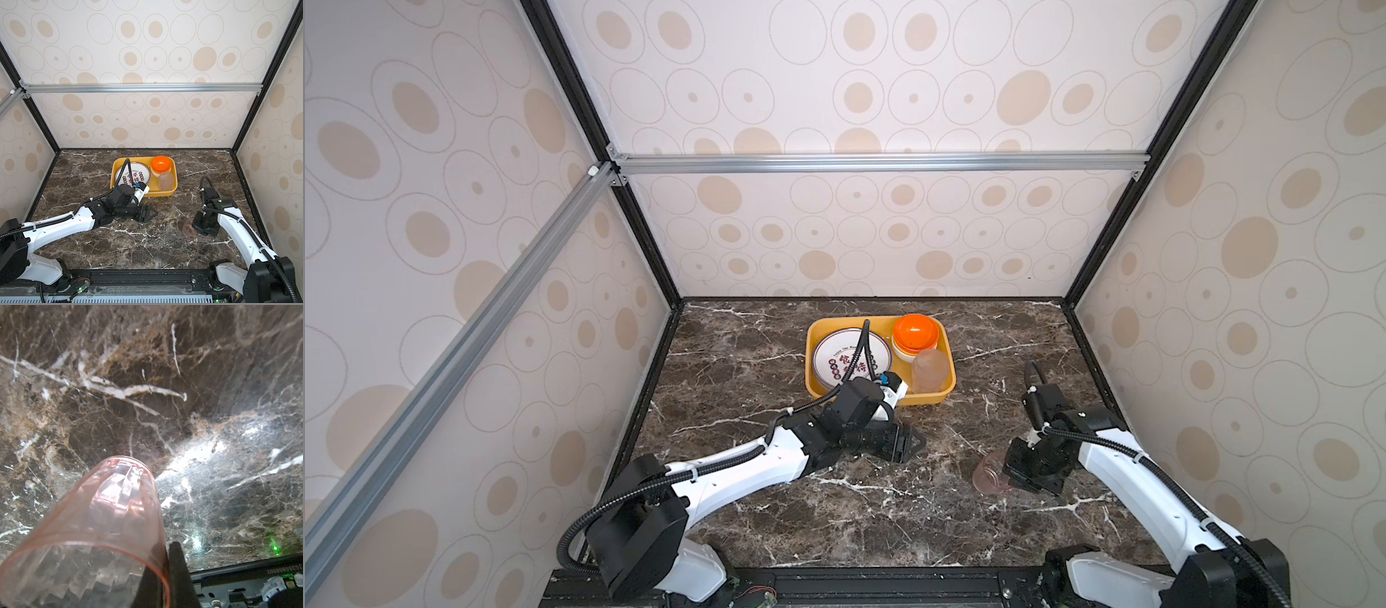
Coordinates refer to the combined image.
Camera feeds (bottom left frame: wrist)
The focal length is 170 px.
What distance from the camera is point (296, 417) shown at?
0.365 feet

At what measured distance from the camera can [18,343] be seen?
138 mm

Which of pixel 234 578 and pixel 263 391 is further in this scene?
pixel 234 578

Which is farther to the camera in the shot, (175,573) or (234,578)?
(234,578)

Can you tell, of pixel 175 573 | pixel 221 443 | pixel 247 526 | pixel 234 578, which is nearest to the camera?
pixel 175 573

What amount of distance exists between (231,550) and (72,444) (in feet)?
0.646

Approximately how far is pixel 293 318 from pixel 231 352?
3.6 centimetres

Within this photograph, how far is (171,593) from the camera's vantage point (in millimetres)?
63

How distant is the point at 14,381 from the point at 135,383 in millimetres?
105

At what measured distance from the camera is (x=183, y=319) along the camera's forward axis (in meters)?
0.104

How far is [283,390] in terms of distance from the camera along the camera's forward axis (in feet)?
0.350

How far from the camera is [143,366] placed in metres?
0.122

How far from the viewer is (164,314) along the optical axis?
0.106 metres

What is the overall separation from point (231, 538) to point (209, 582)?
0.231ft

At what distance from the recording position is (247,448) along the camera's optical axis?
0.129m

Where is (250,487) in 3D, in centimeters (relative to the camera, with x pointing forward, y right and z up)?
(14.3, 8.8, -2.6)

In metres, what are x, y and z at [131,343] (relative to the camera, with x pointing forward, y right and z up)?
(0.118, -0.013, 0.073)
